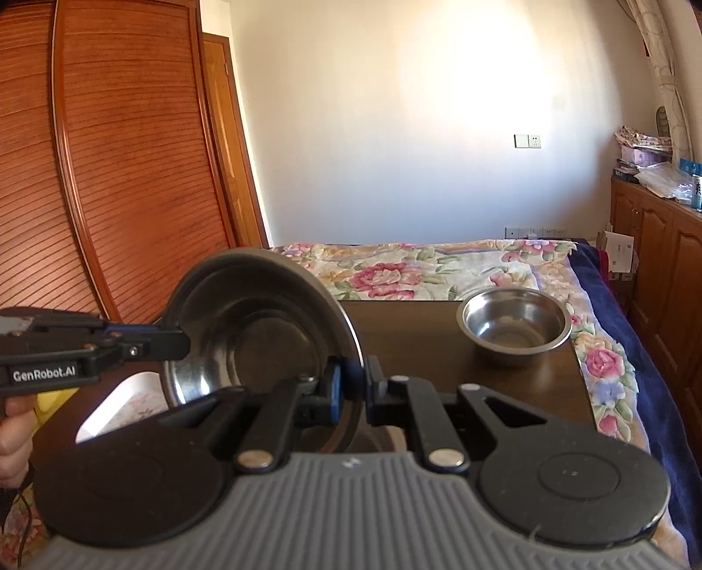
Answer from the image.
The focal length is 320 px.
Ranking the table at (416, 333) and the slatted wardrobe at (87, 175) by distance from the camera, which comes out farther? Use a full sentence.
Between the table at (416, 333) and the slatted wardrobe at (87, 175), the object deeper in the scene is the slatted wardrobe.
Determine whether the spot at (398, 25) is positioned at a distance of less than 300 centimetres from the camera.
yes
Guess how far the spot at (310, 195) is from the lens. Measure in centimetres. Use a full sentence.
The spot at (310, 195) lies at roughly 223.2 centimetres from the camera.
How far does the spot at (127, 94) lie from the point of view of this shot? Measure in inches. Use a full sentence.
The camera is separated from the spot at (127, 94) by 30.5 inches.
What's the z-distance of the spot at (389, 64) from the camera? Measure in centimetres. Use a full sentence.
Along the camera's viewing axis, the spot at (389, 64) is 165.0 centimetres out.
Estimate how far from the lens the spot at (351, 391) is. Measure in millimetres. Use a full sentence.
The range from the camera to the spot at (351, 391) is 120 millimetres.
